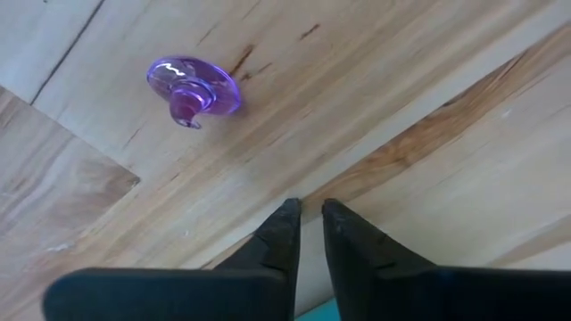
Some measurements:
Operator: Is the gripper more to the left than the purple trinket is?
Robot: no
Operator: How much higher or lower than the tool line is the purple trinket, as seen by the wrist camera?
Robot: Looks like 4.8 cm up.
